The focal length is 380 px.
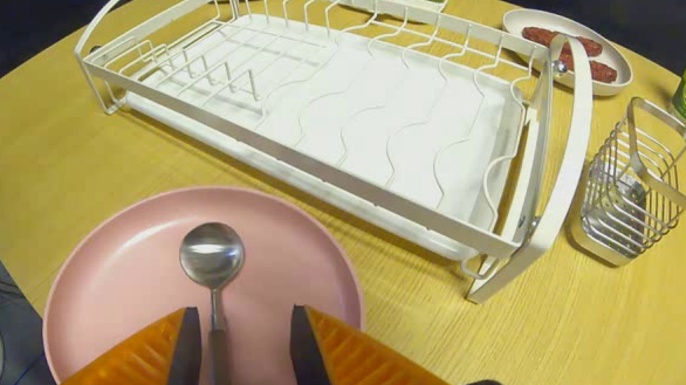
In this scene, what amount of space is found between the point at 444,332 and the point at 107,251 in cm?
23.6

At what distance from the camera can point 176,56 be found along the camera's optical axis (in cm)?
41.4

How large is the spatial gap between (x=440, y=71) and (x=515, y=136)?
0.121 metres

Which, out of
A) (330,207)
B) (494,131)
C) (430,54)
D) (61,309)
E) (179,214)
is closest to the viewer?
(61,309)

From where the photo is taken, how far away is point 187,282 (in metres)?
0.230

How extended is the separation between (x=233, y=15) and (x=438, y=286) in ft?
1.535

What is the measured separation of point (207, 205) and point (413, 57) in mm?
295

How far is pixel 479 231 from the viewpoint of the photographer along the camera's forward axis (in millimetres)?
197

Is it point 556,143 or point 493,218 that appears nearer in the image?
point 493,218

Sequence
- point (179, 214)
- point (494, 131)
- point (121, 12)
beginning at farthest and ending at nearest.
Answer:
1. point (121, 12)
2. point (494, 131)
3. point (179, 214)

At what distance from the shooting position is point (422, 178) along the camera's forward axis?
30.3 cm

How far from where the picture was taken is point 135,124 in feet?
1.139

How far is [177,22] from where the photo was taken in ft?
1.602

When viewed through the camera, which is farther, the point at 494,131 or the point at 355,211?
the point at 494,131

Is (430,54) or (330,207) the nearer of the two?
(330,207)

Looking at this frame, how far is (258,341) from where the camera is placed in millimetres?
210

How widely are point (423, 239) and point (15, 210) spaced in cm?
36.1

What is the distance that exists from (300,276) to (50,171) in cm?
28.3

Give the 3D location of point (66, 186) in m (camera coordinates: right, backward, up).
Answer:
(-0.256, -0.292, 0.001)

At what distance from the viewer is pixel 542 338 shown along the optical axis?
224 millimetres

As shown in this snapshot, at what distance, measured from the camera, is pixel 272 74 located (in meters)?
0.387

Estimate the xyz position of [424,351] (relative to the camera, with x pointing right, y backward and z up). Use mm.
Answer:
(57, -222, -114)

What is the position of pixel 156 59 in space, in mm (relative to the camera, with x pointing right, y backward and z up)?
(-223, -403, 189)
